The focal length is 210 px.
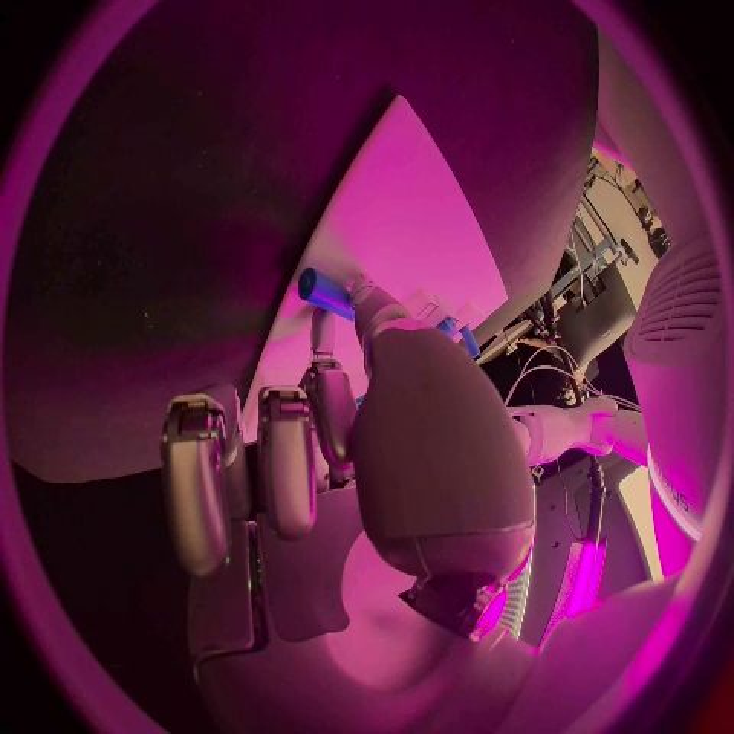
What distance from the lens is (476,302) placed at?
0.248 m

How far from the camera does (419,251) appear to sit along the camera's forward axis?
12.8 cm

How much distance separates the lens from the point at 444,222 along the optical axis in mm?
114

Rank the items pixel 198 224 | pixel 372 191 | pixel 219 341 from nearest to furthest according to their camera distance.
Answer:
pixel 198 224 → pixel 372 191 → pixel 219 341

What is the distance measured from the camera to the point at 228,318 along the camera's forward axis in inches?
4.17

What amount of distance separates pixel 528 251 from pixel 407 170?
0.248 m

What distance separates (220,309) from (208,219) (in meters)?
0.047

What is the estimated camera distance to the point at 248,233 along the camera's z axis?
0.076 meters

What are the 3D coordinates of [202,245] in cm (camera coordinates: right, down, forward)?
(-6.8, -4.1, 6.8)

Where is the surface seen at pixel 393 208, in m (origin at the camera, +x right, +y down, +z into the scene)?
(0.017, -0.065, 0.094)

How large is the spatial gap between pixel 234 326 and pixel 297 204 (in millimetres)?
72

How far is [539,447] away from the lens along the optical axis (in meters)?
0.316

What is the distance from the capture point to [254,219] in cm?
7.2

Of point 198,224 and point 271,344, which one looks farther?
point 271,344

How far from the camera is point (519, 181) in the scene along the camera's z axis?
0.106 metres

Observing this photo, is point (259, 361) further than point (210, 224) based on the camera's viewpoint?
Yes

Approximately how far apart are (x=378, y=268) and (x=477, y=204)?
0.267 ft

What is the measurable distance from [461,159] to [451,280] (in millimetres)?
100

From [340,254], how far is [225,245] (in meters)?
0.057

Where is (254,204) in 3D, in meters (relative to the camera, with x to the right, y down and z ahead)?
(-0.043, -0.053, 0.068)

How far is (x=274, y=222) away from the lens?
0.257ft

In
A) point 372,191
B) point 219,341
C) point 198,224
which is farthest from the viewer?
point 219,341

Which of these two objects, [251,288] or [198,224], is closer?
[198,224]
